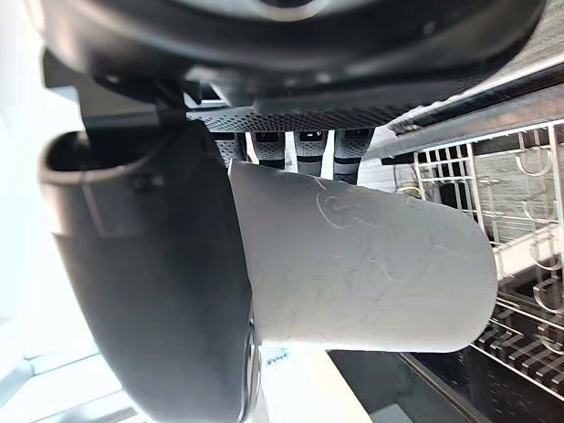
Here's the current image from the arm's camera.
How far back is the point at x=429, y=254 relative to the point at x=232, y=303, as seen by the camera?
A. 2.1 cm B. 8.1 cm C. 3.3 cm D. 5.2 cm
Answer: C
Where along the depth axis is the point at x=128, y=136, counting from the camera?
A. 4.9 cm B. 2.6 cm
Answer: A
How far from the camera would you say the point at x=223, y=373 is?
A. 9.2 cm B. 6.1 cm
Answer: B
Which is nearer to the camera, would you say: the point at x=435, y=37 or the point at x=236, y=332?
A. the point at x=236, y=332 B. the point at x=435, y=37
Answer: B
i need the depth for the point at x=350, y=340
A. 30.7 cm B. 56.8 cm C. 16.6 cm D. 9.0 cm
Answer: D
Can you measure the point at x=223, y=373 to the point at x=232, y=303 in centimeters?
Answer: 1.6 cm
